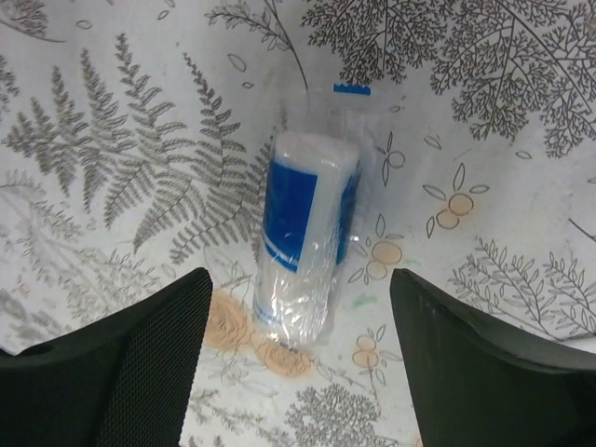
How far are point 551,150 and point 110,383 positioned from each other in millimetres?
155

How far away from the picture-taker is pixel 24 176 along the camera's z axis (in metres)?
0.20

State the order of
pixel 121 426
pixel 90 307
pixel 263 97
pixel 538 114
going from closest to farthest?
pixel 121 426
pixel 538 114
pixel 263 97
pixel 90 307

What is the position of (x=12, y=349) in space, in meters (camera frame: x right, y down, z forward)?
(-0.189, 0.084, 0.265)

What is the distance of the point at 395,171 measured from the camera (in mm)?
160

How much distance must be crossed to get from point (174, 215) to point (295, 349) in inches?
3.60

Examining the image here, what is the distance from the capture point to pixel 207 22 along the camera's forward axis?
6.07 inches

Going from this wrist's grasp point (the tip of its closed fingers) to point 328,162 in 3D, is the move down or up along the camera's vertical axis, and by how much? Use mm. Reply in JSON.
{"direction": "up", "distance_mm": 41}

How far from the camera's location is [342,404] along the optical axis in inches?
8.53

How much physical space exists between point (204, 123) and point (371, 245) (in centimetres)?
8.8

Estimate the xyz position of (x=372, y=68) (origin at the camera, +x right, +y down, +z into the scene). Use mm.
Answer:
(27, -57, 147)

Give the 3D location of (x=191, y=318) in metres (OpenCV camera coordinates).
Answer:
(-0.033, 0.029, 0.124)

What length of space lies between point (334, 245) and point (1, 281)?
0.21 m

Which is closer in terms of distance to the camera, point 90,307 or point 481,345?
point 481,345

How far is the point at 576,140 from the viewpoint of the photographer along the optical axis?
0.14 m

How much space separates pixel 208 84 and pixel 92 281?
131 millimetres

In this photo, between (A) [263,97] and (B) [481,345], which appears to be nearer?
(B) [481,345]

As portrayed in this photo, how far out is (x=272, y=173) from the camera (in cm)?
14.7

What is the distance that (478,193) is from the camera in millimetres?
156

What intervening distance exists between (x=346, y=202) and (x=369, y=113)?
0.04 metres

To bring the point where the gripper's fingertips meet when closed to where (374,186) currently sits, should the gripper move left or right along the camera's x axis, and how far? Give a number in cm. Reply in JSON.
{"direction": "right", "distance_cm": 3.0}

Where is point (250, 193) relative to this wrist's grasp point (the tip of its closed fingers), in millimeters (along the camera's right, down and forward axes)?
(-22, -33, 29)

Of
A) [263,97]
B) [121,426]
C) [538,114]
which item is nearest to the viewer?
[121,426]

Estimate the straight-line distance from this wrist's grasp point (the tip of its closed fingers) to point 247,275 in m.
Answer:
0.05

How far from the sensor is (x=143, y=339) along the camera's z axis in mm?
88

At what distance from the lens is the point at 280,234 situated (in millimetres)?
150

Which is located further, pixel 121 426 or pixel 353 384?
pixel 353 384
